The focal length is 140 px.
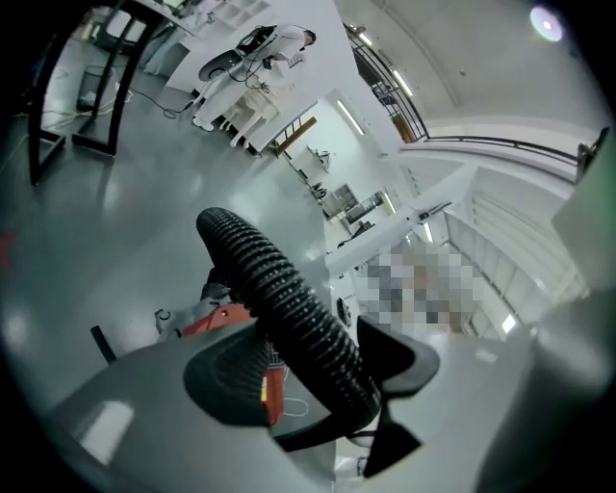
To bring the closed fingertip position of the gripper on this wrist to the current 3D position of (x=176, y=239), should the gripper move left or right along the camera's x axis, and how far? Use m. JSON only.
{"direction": "left", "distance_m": 0.683}

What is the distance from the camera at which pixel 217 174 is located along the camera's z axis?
3.503 ft

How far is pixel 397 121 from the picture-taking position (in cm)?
280.8

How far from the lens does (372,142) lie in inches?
155.06

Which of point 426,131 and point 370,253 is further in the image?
point 426,131

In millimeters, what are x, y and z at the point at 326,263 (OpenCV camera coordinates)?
(201, 239, 1904)

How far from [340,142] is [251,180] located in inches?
151.44

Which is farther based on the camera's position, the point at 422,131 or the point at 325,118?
the point at 325,118

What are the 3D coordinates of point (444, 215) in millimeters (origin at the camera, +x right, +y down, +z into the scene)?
(1500, -342, 1289)

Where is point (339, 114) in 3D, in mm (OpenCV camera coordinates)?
(844, -4012, 3496)

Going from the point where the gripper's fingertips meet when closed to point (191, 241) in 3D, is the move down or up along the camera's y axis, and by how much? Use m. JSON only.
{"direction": "up", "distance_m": 0.075}

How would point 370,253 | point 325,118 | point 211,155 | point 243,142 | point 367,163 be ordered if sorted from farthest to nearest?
point 367,163
point 325,118
point 243,142
point 370,253
point 211,155

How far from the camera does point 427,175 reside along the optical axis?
259.3 centimetres

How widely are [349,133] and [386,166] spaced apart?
1.690 meters

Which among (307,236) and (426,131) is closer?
(307,236)

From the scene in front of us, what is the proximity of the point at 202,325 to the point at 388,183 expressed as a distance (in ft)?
19.638

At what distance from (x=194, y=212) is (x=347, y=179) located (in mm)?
4838

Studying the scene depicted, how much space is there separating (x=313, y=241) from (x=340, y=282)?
1.251 meters

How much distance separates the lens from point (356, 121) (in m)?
3.346

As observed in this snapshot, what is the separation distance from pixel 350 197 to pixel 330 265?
12.633 feet

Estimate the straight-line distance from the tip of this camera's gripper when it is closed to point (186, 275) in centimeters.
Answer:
72.2

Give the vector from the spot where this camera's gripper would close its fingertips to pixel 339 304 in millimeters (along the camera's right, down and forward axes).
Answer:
(351, 719, 1679)

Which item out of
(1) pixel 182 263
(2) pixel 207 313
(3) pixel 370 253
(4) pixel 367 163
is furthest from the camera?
(4) pixel 367 163

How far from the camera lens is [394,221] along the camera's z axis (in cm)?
151.9

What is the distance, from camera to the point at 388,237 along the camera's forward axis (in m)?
1.535

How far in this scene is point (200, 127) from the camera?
3.751 ft

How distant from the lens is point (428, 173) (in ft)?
8.043
